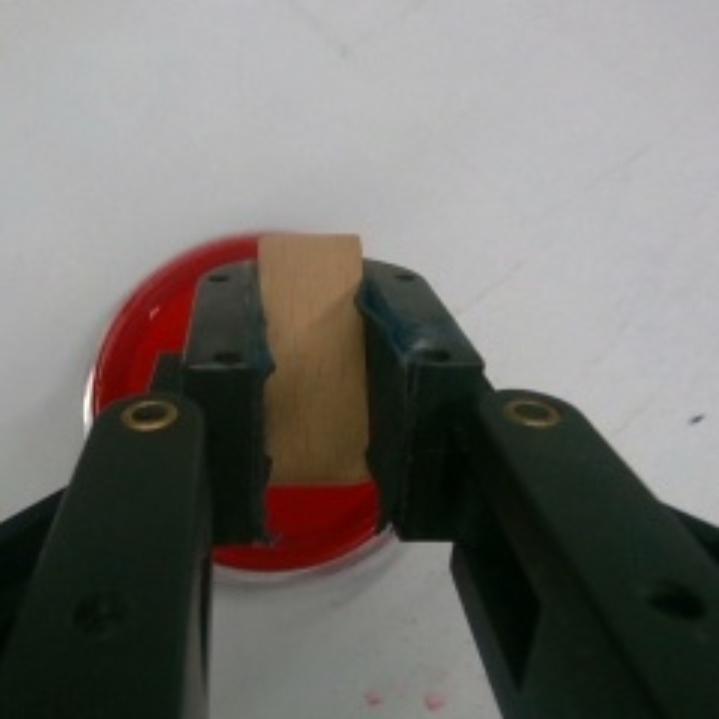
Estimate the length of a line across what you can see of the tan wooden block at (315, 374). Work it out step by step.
True size ~ 4.1 cm
Edges: (309, 236), (320, 487)
Apparent size = sqrt((320 - 309)**2 + (487 - 236)**2) = 251 px
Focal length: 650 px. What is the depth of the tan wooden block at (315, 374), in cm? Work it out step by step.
Depth = focal length * true size / apparent size = 650 * 4.1 / 251 = 10.6 cm
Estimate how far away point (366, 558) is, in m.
0.143
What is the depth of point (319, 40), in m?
0.193
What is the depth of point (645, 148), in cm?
18.1
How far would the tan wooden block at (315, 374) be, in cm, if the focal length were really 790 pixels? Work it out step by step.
Depth = focal length * true size / apparent size = 790 * 4.1 / 251 = 12.9 cm
